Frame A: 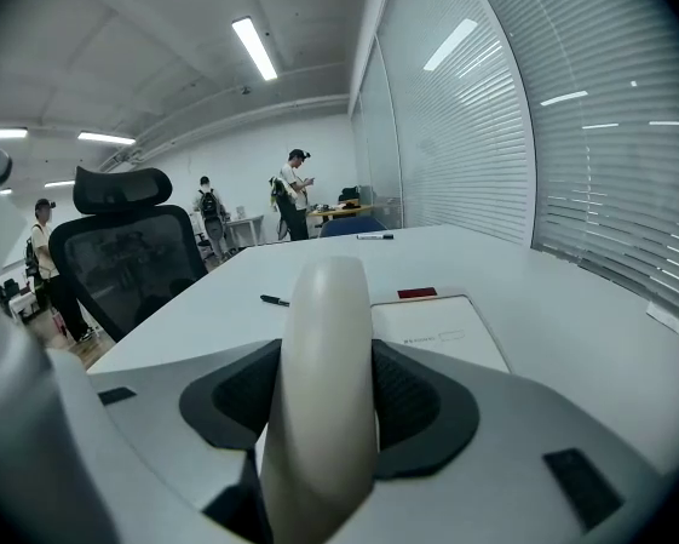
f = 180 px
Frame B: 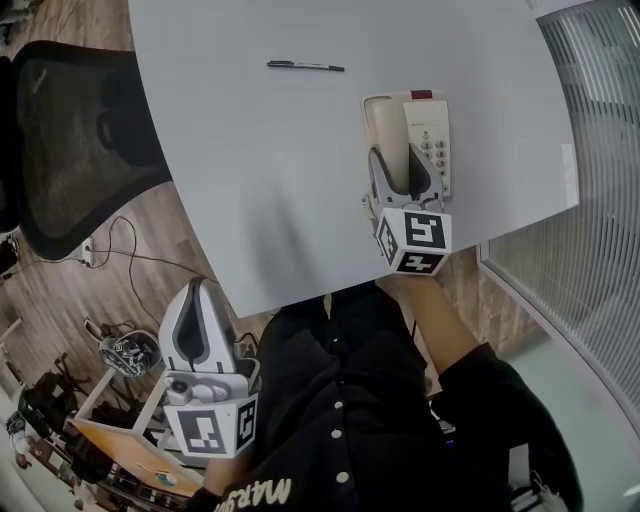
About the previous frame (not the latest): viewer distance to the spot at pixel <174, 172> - 10 ft
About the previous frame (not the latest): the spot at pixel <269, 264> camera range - 2 ft
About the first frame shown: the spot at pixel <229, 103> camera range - 8 ft
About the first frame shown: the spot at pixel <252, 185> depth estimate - 11 ft
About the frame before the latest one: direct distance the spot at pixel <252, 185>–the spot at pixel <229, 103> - 6 ft
